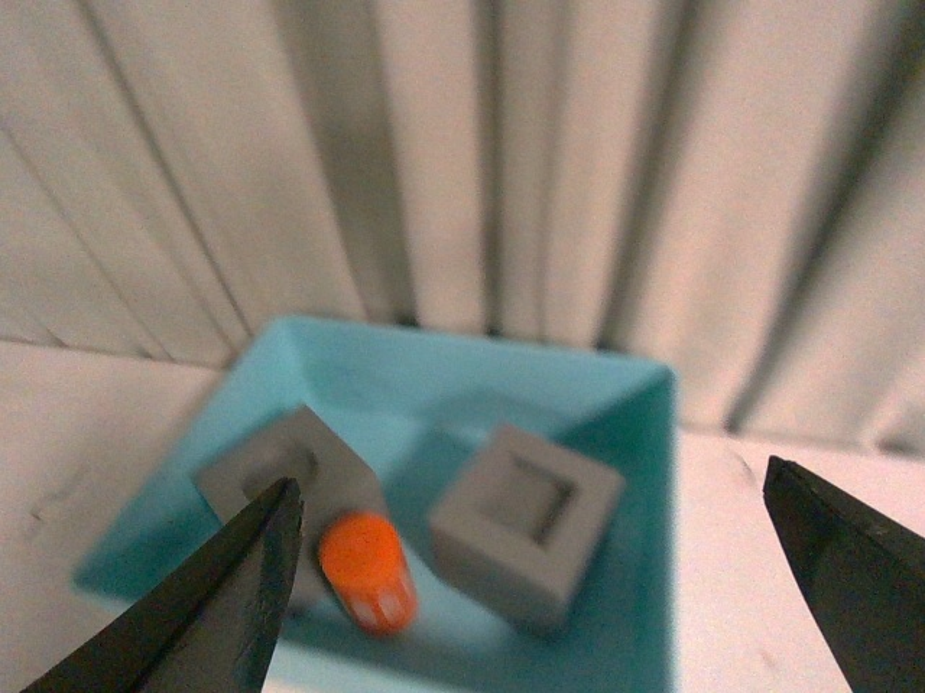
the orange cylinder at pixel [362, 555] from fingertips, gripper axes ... 0.066 meters left, 0.193 meters down, 0.149 meters forward
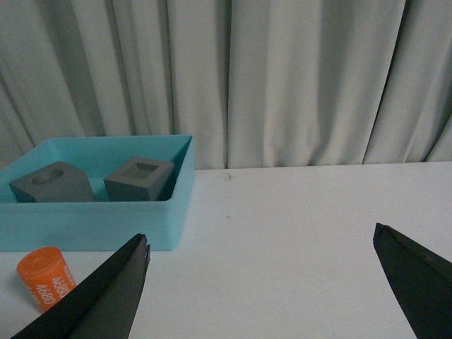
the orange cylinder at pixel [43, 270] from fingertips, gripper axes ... 0.220 meters left, 0.189 meters down, 0.146 meters forward
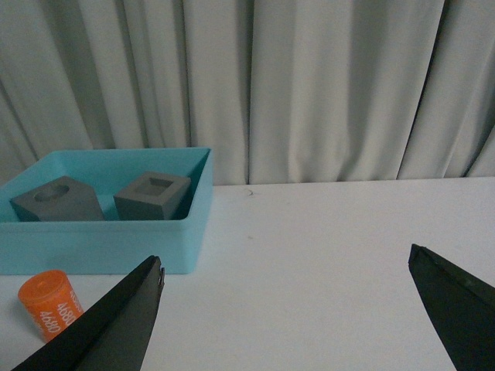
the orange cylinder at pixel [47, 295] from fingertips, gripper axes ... 0.220 meters left, 0.189 meters down, 0.146 meters forward
